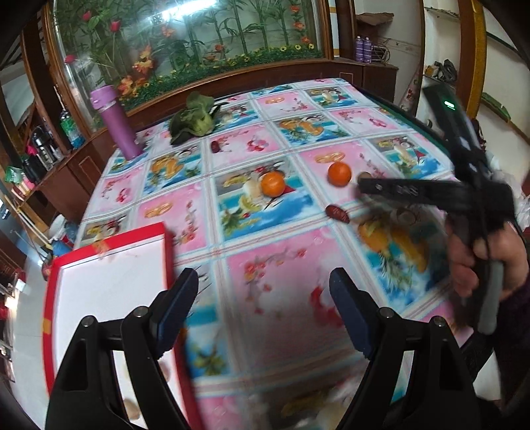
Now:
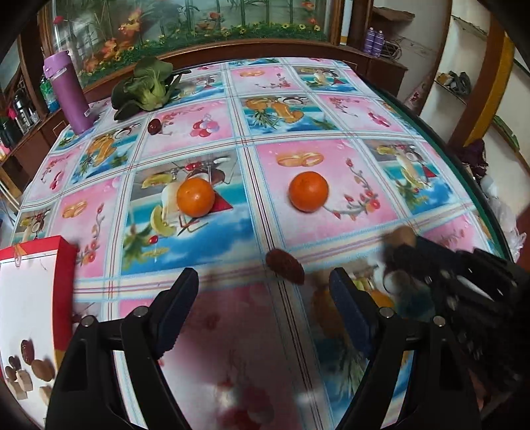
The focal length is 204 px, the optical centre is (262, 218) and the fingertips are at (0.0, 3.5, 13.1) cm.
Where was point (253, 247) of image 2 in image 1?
[316, 208]
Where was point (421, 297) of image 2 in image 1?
[426, 227]
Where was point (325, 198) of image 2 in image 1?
[350, 177]
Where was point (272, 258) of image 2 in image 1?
[330, 211]
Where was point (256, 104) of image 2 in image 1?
[288, 125]
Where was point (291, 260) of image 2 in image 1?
[340, 210]
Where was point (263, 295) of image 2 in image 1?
[329, 232]
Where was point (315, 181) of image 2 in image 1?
[343, 167]
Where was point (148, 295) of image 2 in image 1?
[251, 248]
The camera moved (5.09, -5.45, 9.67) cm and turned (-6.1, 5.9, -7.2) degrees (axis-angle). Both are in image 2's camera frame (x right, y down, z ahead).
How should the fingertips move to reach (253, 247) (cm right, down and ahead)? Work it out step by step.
In image 1: (316, 208)
Lens distortion: small
Corrected for the turn = (316, 208) rotated by (6.1, -5.9, 7.2) degrees = (297, 192)
Disparity in y = 192 − 247 = -55 px
Pixels from centre = 192 − 218 = -26 px
Depth = (focal length × move down − pixels from centre × move ahead) ÷ disparity = (204 × (-5.45) − (-26) × 9.67) ÷ (-55) = (-1111.8 − (-251.42)) ÷ (-55) = -860.38 ÷ (-55) = 15.6 cm
Right of the camera = (x − centre x) × depth ÷ focal length = (253 − 262) × 15.6 ÷ 204 = -0.7 cm
Down from the camera = (y − centre y) × depth ÷ focal length = (247 − 218) × 15.6 ÷ 204 = 2.2 cm
Offset = (right, down, depth) − fingertips = (-0.7, 2.2, 15.6) − (0.0, 3.5, 13.1) = (-0.7, -1.3, 2.5) cm
Between the fingers? no
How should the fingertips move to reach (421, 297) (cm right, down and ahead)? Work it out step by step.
In image 1: (426, 227)
Lens distortion: too large to triangulate
Depth by eye ≈ 12.8 cm
Right of the camera ≈ 14.0 cm
Down from the camera ≈ 7.0 cm
Offset = (right, down, depth) − fingertips = (14.0, 7.0, 12.8) − (0.0, 3.5, 13.1) = (14.0, 3.5, -0.3) cm
Between the fingers? no
